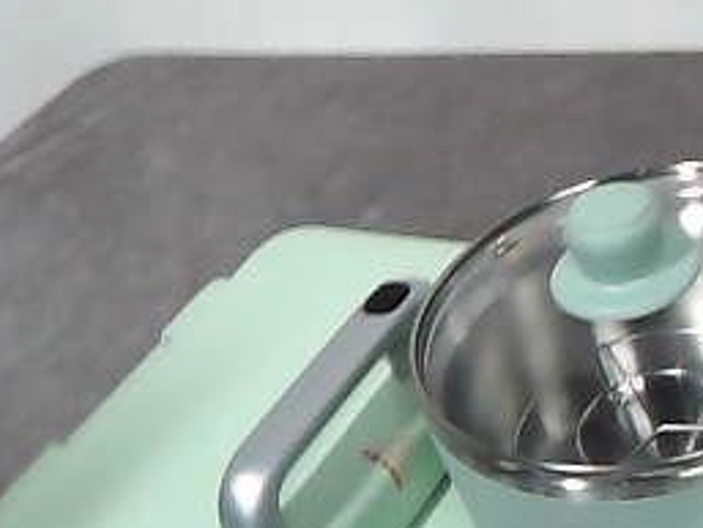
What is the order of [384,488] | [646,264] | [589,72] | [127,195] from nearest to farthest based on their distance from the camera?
[646,264]
[384,488]
[589,72]
[127,195]

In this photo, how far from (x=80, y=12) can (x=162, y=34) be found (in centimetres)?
9.3

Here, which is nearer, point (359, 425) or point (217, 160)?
point (359, 425)

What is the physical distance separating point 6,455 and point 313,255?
24.3 cm

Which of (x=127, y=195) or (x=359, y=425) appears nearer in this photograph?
(x=359, y=425)

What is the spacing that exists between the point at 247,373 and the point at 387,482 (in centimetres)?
10.2

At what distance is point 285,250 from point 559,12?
0.35 metres

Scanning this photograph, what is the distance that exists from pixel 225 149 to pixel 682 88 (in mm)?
338

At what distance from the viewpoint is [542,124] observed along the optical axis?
0.82m

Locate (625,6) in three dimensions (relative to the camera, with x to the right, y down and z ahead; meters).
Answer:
(0.183, -0.170, 0.845)

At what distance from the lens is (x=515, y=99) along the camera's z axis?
858 millimetres

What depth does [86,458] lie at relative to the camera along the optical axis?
0.54 metres

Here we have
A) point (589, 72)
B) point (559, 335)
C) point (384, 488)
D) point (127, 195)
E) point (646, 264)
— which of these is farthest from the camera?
point (127, 195)

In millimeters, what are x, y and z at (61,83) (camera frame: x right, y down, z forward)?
(-285, -176, 1258)

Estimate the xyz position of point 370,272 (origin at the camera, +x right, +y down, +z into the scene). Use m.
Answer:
(0.009, 0.004, 0.580)

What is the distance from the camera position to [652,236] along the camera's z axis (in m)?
0.38

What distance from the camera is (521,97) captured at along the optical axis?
85.5 centimetres

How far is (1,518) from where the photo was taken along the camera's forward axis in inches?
20.73

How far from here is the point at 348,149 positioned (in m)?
0.88

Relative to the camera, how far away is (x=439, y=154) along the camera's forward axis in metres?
0.83

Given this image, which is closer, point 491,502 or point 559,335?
point 491,502

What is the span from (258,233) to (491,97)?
18.9cm

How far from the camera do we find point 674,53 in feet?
2.74
